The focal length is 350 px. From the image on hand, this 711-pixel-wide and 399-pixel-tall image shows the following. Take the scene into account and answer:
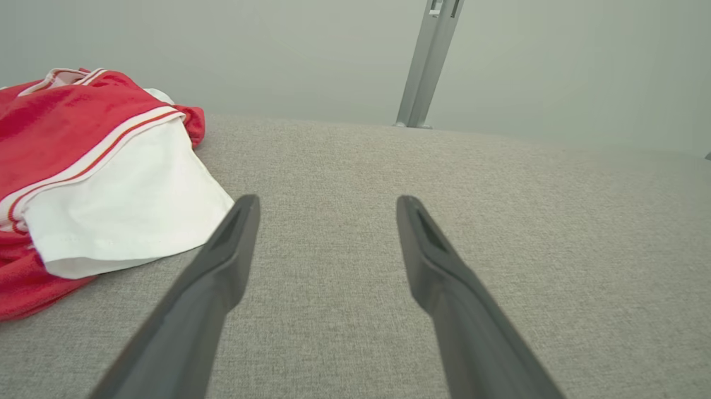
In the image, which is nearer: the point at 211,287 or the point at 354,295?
the point at 211,287

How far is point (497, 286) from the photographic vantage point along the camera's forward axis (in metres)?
0.249

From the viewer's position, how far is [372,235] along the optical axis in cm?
26.5

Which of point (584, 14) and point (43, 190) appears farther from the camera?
point (584, 14)

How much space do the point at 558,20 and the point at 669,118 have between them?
1.616ft

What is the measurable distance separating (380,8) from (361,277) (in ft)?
1.875

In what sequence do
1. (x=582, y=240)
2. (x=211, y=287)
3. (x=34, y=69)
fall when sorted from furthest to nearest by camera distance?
(x=34, y=69), (x=582, y=240), (x=211, y=287)

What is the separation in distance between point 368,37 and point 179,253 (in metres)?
0.580

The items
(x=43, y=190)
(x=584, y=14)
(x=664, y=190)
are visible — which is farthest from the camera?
(x=584, y=14)

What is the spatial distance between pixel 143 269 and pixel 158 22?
54.1cm

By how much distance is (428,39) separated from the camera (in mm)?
689

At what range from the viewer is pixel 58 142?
22.6 cm

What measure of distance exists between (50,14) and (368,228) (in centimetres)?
66.0

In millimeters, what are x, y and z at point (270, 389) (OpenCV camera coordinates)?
(-42, 95, 169)

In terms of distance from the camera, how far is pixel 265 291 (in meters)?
0.210

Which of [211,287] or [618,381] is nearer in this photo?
[211,287]

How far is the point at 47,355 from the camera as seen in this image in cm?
15.6

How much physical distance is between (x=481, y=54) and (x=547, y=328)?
0.652 metres

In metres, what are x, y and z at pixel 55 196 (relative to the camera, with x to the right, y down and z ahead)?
(-0.179, -0.002, 0.185)

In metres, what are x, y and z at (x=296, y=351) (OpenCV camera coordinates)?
(-0.032, 0.082, 0.186)

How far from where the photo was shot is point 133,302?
0.186 m

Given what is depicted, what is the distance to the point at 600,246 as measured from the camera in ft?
1.006

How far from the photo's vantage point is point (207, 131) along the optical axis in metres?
0.359
